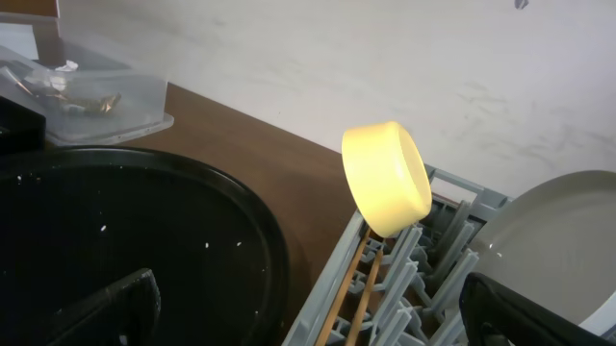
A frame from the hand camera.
| camera depth of the point at 513,313 | 7.1 cm |
| the point at 487,90 to the point at 522,61 straight line | 6.2 cm |
| nearer of the point at 498,42 and the point at 574,303 | the point at 574,303 |
| the point at 574,303 to the point at 231,209 straight line | 34.0 cm |
